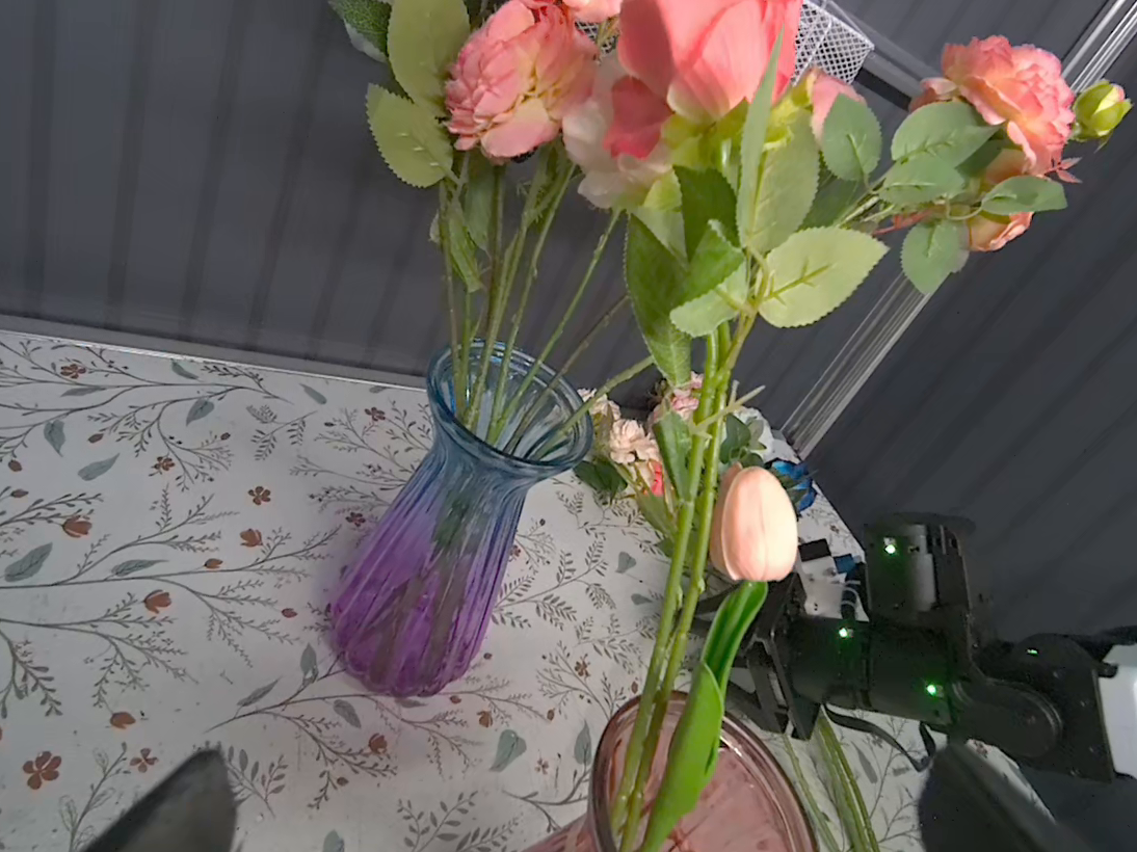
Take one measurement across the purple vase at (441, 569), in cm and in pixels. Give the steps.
Real size ≈ 22.4 cm
Opposite edges: (389, 693), (530, 358)
Size in the image = √((530 − 389)² + (693 − 358)²) = 363 px
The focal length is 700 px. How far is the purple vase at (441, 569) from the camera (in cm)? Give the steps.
Depth = focal length × real size / size in the image = 700 × 22.4 / 363 = 43.2 cm
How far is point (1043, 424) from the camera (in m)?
0.794
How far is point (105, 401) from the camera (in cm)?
54.2
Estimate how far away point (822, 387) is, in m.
1.024
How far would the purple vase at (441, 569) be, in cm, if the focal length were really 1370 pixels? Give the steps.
Depth = focal length × real size / size in the image = 1370 × 22.4 / 363 = 84.5 cm
